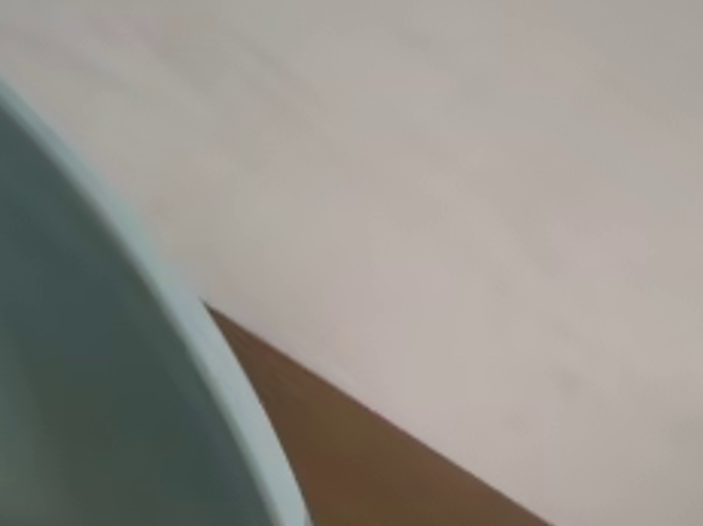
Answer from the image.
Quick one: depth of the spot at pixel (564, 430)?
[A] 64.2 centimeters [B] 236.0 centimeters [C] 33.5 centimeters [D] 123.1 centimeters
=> A
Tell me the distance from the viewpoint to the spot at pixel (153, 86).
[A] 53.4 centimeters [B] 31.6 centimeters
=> A
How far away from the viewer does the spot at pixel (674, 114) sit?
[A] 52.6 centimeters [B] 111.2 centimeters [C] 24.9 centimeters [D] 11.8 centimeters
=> A
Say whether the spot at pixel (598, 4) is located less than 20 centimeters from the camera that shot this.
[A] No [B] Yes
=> A
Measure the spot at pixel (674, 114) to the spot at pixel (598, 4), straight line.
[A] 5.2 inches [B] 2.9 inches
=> B
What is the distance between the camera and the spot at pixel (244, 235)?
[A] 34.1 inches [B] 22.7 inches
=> B
